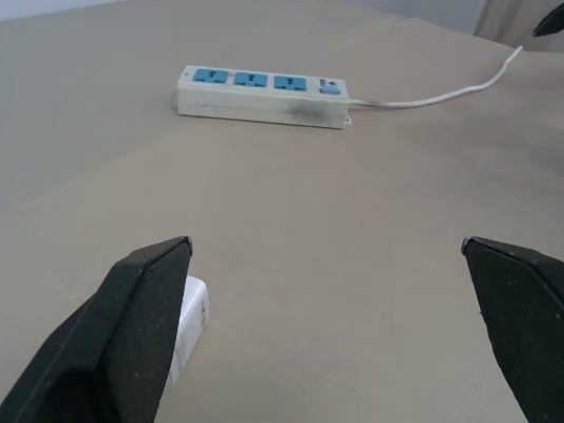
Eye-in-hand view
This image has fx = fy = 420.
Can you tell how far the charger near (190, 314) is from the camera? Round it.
20 cm
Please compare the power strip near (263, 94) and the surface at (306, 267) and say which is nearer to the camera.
the surface at (306, 267)
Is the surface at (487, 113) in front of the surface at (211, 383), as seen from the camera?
no
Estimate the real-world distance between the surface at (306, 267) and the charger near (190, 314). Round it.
10 cm
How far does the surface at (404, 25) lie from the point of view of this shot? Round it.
73 cm
